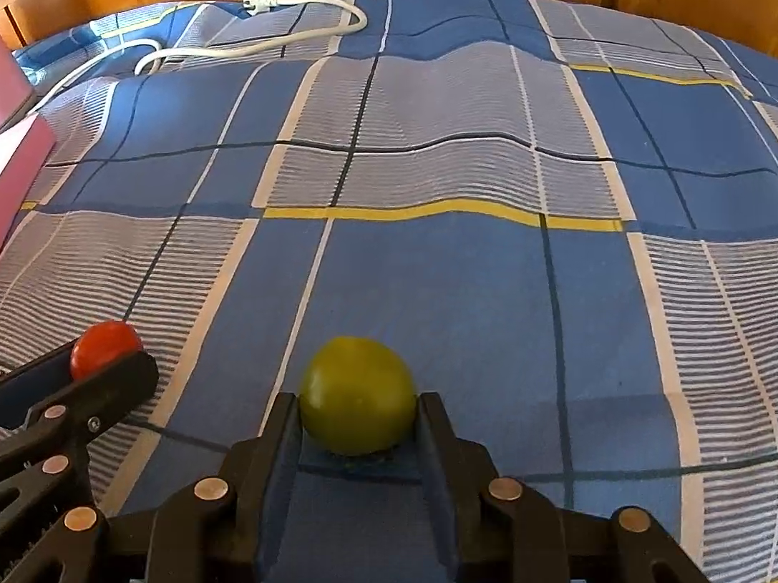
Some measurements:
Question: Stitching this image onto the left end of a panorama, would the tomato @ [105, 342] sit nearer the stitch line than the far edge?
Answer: no

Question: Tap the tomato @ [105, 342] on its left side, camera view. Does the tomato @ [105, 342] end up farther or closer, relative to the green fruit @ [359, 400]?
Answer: closer

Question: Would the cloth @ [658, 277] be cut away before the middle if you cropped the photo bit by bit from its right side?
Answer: yes

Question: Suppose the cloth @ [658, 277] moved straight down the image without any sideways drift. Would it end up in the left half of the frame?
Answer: no

